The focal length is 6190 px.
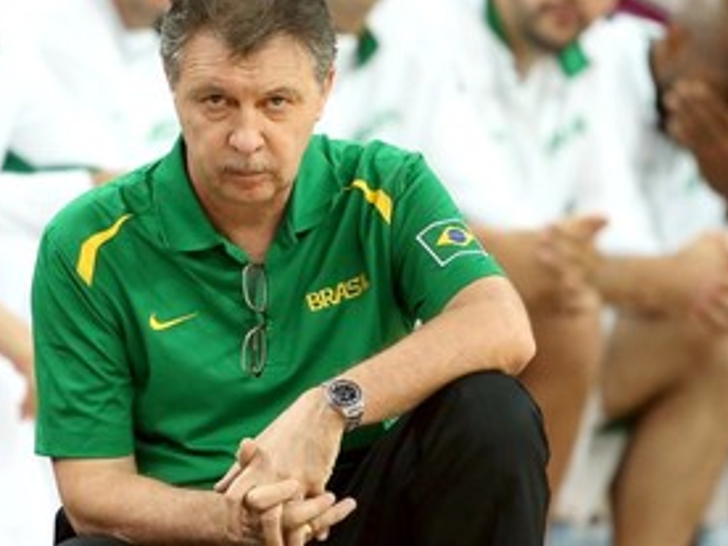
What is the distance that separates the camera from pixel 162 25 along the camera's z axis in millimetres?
8662

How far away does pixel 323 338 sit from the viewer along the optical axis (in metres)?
8.80

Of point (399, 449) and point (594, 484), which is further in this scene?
point (594, 484)

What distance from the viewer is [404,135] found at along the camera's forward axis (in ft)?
46.3

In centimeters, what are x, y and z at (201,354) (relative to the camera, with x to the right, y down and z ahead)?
(-23, 11, 868)

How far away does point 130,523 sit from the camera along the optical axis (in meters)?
8.46

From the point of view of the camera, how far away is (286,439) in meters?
8.16

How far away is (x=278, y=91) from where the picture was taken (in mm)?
8462

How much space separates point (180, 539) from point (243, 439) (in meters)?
0.19

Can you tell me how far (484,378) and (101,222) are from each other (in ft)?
2.06

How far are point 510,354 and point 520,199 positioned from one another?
225 inches

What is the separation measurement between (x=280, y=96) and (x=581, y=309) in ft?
16.2

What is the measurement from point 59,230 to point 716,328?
17.2 ft

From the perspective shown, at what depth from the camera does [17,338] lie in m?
12.5

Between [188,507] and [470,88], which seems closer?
[188,507]

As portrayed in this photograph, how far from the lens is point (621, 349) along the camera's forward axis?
14.2 m

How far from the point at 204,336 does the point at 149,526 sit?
15.5 inches

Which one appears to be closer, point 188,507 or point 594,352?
point 188,507

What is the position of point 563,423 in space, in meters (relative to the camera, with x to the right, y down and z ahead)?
(0.43, 0.33, 13.50)

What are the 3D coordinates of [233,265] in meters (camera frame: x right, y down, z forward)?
(-0.18, -0.01, 8.73)

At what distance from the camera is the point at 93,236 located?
28.6 ft
